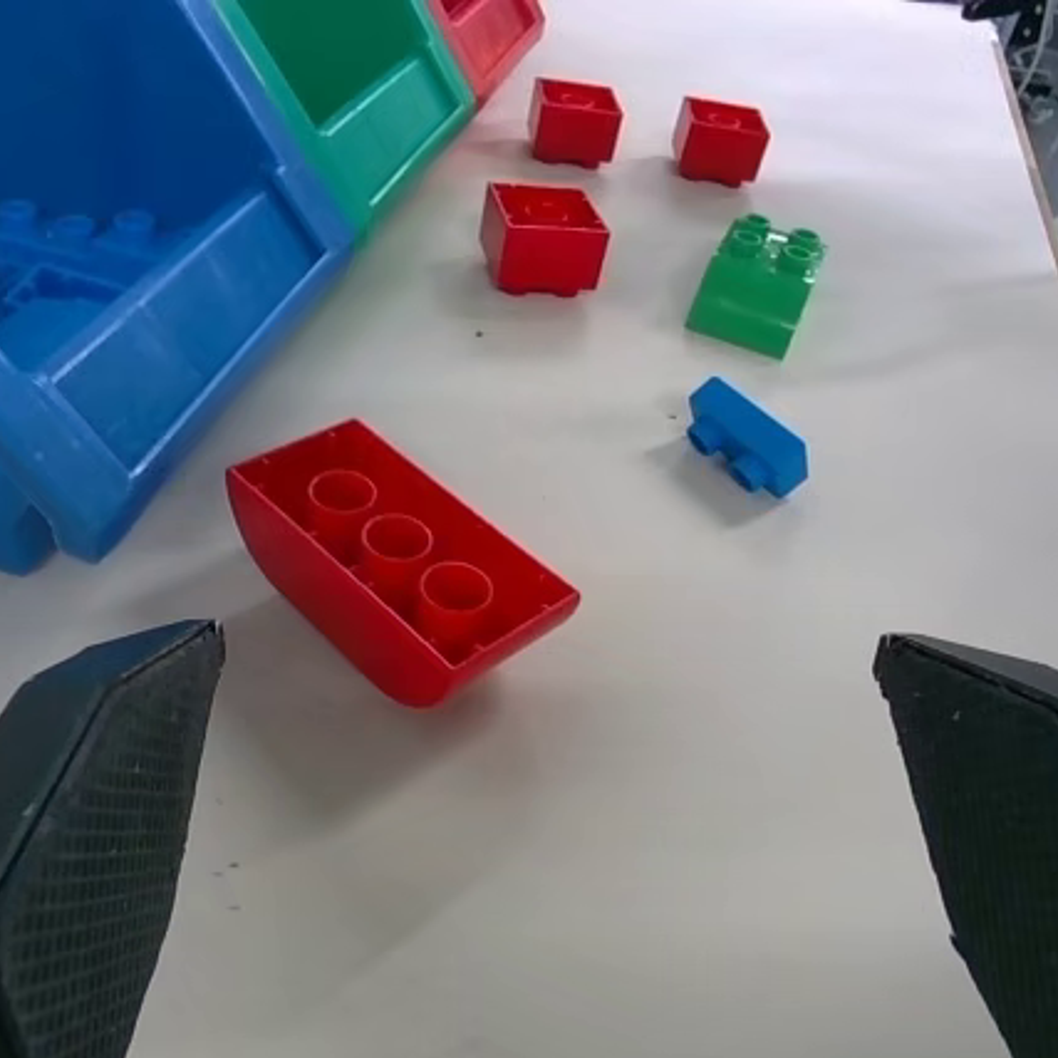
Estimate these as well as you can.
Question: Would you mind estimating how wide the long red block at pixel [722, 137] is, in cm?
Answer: 3.5

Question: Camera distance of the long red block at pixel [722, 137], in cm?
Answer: 36.0

